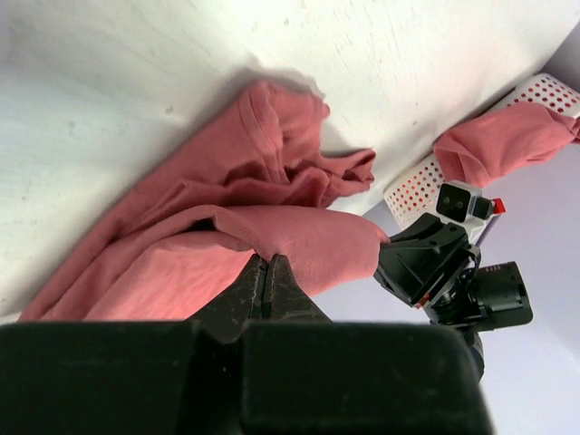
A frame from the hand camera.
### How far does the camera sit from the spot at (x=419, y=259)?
~15.1 inches

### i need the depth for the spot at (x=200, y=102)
~5.5 inches

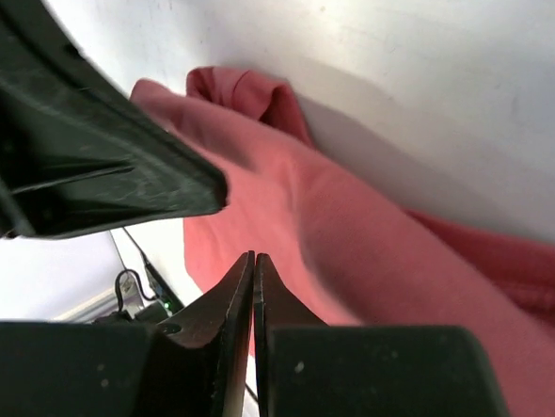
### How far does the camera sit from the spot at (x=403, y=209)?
~6.2 inches

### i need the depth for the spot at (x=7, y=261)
~28.0 inches

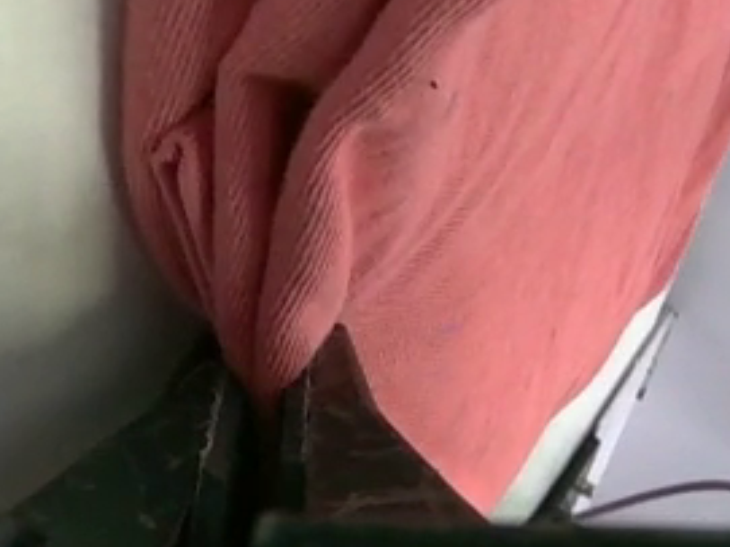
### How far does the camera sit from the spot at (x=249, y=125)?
~4.0 inches

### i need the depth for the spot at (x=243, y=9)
~3.9 inches

